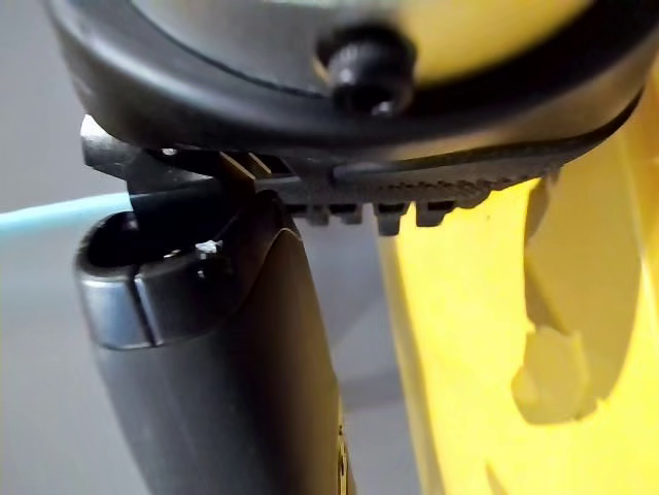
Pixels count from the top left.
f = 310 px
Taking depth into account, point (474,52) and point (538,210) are 0.05 m apart.
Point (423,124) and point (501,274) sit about 0.06 m from each other.
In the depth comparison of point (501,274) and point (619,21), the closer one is point (619,21).
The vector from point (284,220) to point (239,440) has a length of 0.05 m.
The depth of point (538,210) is 0.09 m.
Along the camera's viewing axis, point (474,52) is 0.05 m out.
